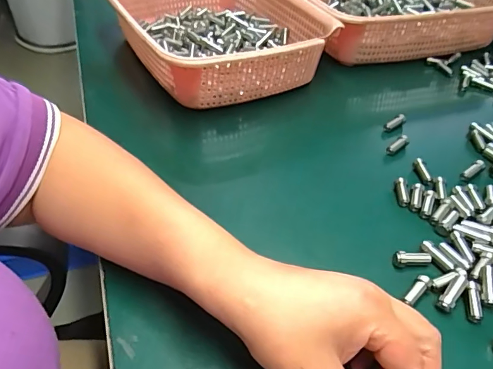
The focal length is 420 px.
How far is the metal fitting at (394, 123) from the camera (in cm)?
44.7
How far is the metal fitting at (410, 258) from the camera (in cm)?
31.5
